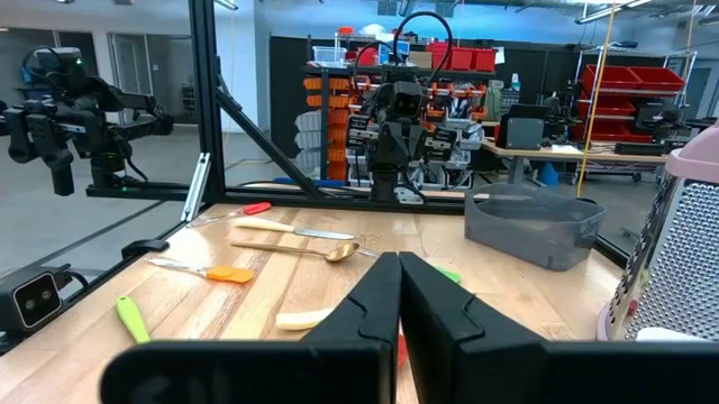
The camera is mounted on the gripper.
<question>In the wrist view, how should the gripper be shifted to sit in line with the metal grater?
A) left: 9.7 inches / up: 4.3 inches
B) right: 9.7 inches / down: 4.3 inches
C) right: 9.7 inches / up: 4.3 inches
D) left: 9.7 inches / down: 4.3 inches</question>
<answer>B</answer>
<question>How far is the metal grater beyond where the jaws currently end, along the gripper axis?
A) 6.6 inches
B) 10.5 inches</question>
<answer>A</answer>
